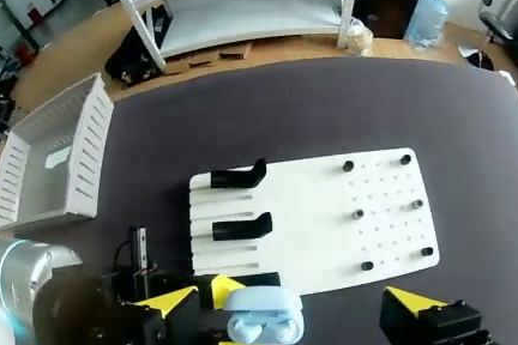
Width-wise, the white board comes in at 0.16 m.
